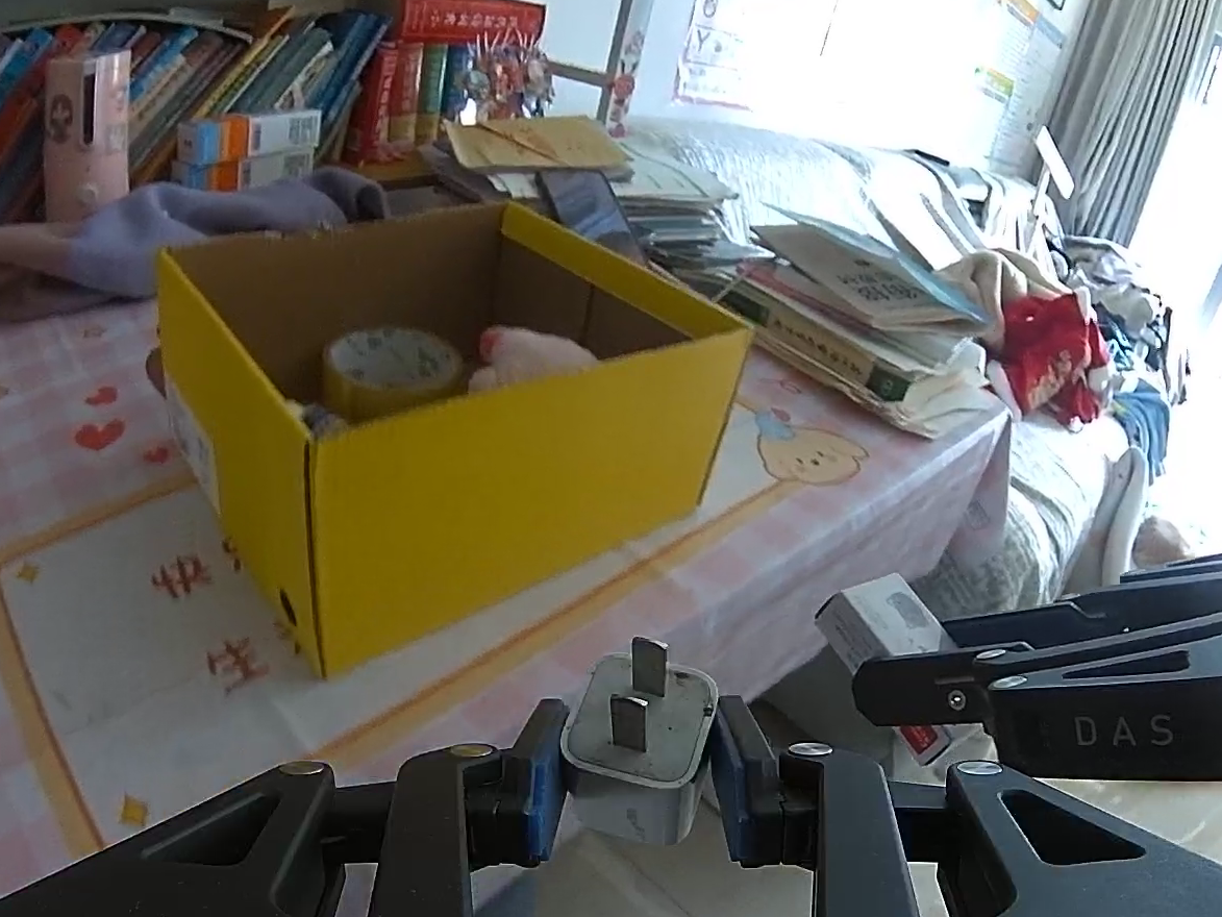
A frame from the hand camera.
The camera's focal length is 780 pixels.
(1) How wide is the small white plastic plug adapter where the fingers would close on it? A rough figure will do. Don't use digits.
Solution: twenty-four millimetres
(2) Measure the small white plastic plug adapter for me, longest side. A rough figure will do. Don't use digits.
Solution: thirty-six millimetres
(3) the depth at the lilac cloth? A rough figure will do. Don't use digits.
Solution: four hundred ninety-three millimetres
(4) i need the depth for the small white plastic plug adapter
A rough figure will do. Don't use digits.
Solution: one hundred twenty-eight millimetres
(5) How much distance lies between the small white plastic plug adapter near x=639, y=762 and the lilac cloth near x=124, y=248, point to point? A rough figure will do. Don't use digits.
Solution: six hundred sixteen millimetres
